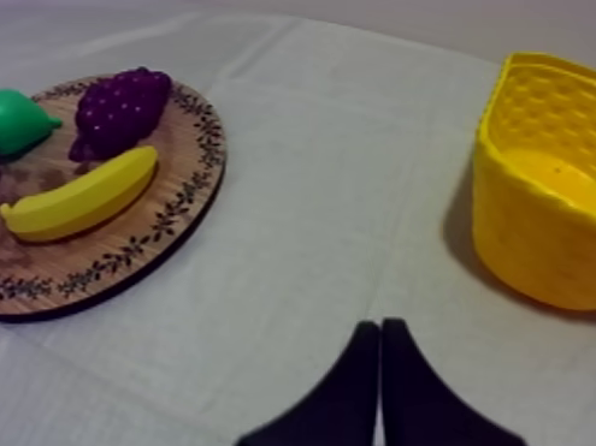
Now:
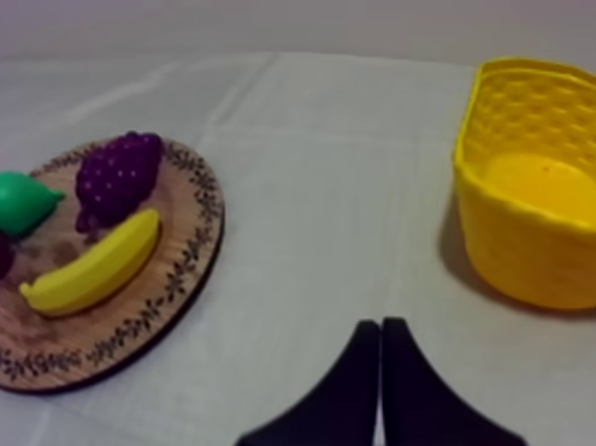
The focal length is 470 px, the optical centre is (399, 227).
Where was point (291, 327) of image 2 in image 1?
[281, 286]
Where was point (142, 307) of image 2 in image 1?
[125, 243]
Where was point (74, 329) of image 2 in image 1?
[49, 258]
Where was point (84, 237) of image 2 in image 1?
[76, 166]
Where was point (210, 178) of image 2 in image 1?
[215, 125]
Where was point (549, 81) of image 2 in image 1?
[574, 82]
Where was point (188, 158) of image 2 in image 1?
[196, 103]
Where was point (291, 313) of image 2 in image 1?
[282, 271]
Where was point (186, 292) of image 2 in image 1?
[174, 234]
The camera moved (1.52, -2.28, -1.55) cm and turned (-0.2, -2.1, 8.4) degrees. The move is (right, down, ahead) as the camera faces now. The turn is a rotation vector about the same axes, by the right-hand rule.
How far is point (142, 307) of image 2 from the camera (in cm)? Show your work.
In image 1: (125, 243)
Lens distortion: too large to triangulate
Depth by eye ≈ 31.6 cm
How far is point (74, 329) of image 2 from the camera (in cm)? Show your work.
In image 1: (49, 258)
Lens distortion: too large to triangulate
Depth by eye ≈ 29.8 cm
